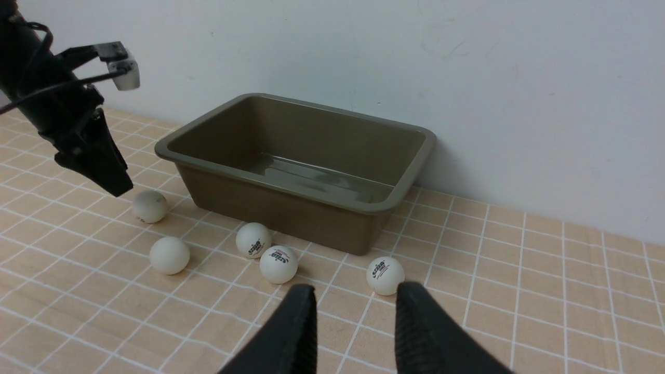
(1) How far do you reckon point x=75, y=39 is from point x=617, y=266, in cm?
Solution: roughly 91.0 centimetres
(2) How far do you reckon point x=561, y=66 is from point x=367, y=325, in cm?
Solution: roughly 36.9 centimetres
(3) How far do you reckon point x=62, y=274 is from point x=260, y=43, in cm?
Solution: roughly 39.8 centimetres
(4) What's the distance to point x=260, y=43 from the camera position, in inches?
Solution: roughly 27.1 inches
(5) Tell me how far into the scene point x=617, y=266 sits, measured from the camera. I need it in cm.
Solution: roughly 56.4 centimetres
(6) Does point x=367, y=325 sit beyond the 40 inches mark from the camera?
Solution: nope
